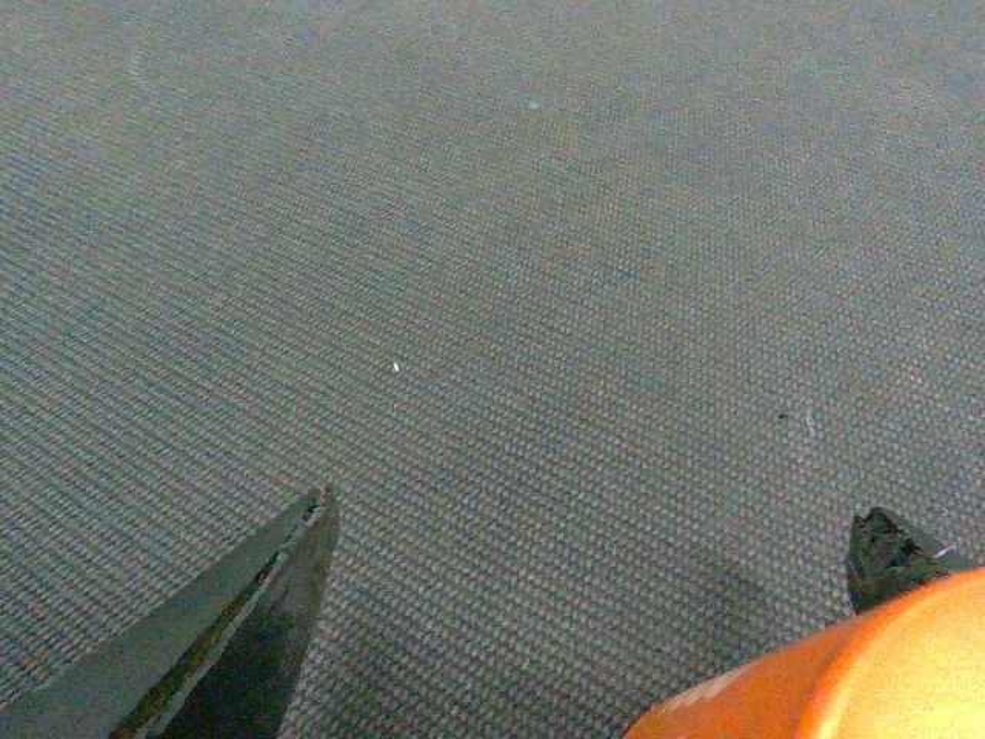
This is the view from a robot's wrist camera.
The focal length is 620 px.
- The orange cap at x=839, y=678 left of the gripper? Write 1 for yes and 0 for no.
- 0
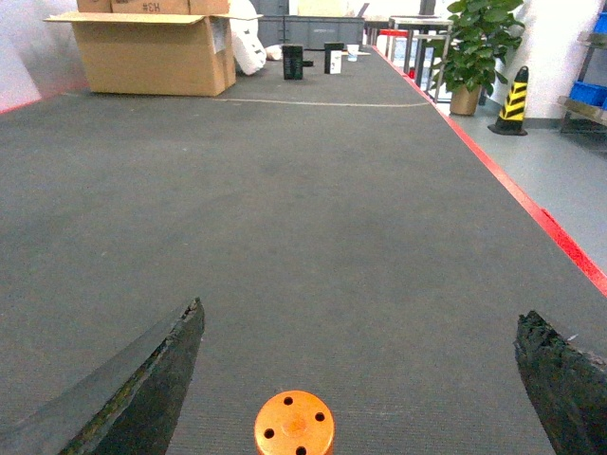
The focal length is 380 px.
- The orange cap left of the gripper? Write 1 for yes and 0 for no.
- 1
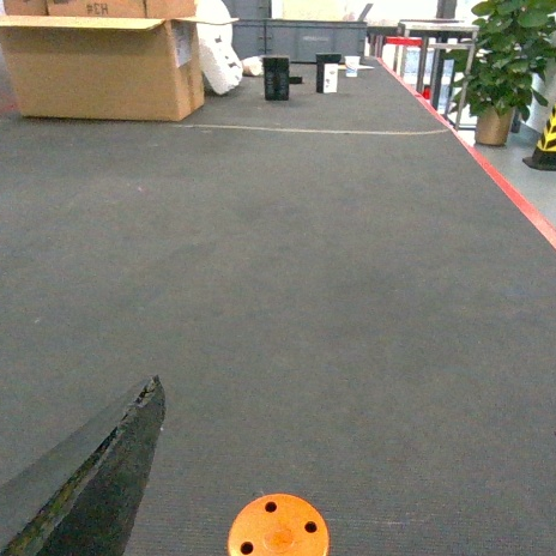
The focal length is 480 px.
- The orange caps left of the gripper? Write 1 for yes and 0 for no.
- 1
